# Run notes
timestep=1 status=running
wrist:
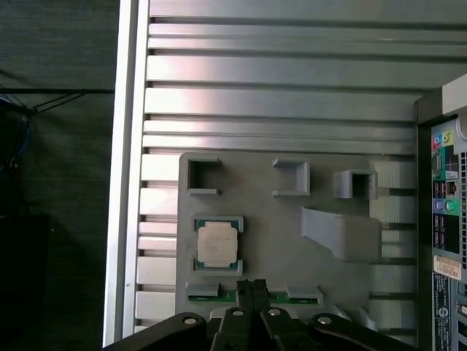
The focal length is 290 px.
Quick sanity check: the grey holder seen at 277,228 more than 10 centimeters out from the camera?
yes
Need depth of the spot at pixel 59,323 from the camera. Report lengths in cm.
115.9 centimeters
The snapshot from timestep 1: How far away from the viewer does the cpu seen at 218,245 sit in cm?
31.3 centimeters
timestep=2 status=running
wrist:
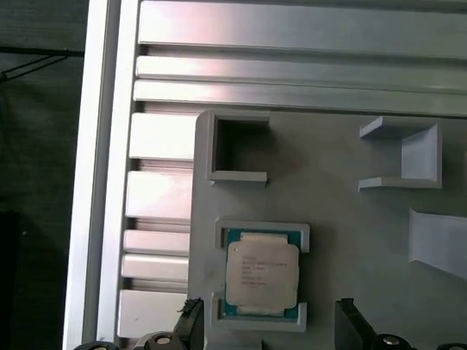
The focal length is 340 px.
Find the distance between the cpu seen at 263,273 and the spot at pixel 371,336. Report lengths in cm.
9.9 centimeters
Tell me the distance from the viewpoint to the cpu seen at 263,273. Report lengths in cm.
20.3 centimeters
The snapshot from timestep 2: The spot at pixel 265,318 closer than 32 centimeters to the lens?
yes
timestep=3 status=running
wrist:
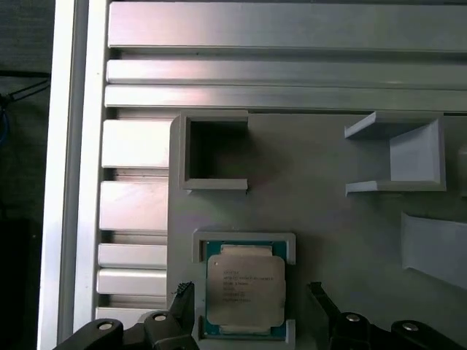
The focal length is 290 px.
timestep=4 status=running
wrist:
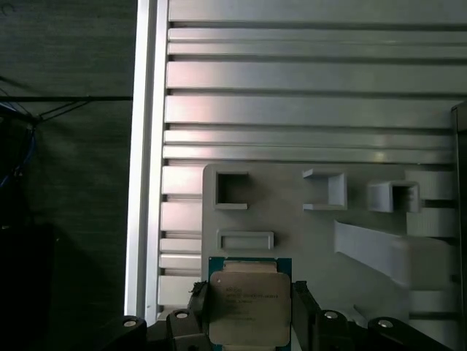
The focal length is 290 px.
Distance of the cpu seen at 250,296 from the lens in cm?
15.1 centimeters
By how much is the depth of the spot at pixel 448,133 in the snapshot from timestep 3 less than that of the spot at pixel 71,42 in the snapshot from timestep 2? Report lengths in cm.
96.7 centimeters
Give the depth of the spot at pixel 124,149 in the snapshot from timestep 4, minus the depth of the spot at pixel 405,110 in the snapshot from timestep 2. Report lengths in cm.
95.2 centimeters
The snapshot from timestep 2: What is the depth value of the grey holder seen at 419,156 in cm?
19.3 centimeters
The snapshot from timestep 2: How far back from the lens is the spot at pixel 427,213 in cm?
19.7 centimeters
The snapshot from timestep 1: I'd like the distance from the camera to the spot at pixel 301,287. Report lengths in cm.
32.0 centimeters
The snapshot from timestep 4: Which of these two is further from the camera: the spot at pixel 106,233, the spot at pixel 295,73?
the spot at pixel 106,233
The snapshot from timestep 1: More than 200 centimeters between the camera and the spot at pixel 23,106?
no
